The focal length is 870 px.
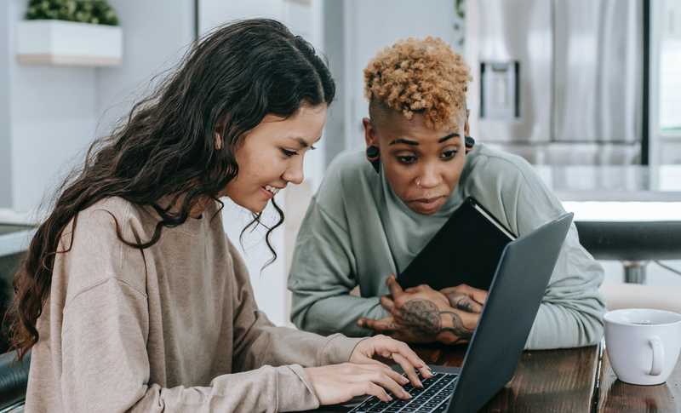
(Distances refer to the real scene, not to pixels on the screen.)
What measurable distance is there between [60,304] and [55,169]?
2406 millimetres

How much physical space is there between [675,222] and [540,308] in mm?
608

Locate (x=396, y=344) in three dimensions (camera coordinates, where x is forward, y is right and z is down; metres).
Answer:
(1.24, 0.08, 0.20)

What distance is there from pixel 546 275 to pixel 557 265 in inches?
13.6

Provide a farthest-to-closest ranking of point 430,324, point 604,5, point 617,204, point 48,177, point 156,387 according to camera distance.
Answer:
point 604,5, point 48,177, point 617,204, point 430,324, point 156,387

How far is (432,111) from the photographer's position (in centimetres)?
137

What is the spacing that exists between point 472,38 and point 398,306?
3.47 m

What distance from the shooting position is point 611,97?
457cm

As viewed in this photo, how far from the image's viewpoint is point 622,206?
191 cm

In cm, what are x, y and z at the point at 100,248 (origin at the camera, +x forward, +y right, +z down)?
(102, -28, 5)

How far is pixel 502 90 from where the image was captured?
468 centimetres

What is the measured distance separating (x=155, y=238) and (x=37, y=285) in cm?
20

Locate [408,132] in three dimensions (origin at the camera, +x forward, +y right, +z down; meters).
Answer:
(1.39, 0.11, -0.12)

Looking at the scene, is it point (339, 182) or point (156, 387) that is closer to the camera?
point (156, 387)

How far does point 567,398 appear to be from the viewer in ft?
3.81

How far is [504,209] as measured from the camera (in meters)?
1.51

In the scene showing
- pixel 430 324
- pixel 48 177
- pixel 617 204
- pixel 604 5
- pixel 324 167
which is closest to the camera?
pixel 430 324

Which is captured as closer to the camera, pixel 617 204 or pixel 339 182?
pixel 339 182

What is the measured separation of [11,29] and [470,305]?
7.50ft

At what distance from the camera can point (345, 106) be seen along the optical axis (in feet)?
18.4

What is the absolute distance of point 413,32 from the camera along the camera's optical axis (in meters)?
5.59

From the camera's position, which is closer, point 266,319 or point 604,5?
point 266,319

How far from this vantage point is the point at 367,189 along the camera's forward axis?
5.21 feet
